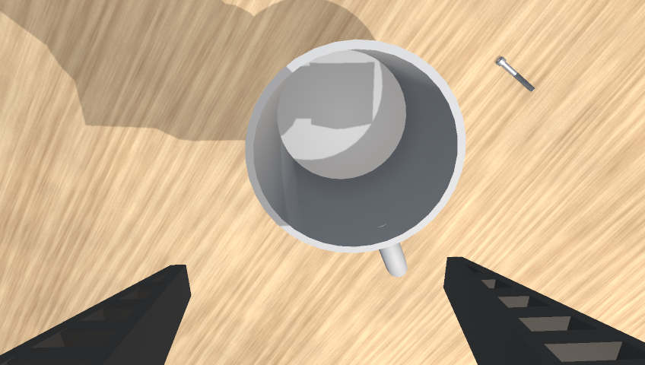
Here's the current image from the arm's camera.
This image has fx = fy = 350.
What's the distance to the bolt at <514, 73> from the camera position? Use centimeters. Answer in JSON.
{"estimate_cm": 19.9}
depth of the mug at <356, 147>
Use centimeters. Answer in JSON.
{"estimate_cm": 21.3}
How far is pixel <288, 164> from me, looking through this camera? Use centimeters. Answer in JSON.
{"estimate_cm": 19.6}
